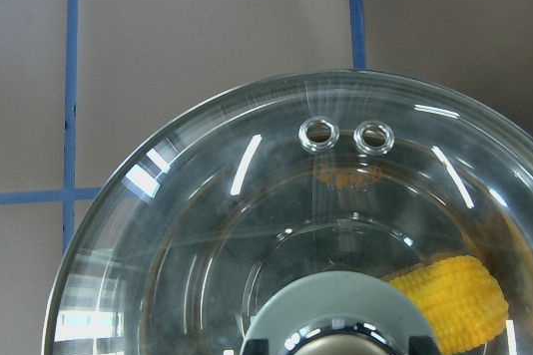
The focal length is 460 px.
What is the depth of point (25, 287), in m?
0.38
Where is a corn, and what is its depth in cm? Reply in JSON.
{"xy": [456, 294], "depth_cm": 22.2}
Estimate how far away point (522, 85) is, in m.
0.35
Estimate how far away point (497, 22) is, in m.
0.36
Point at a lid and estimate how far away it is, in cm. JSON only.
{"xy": [376, 175], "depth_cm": 25.0}
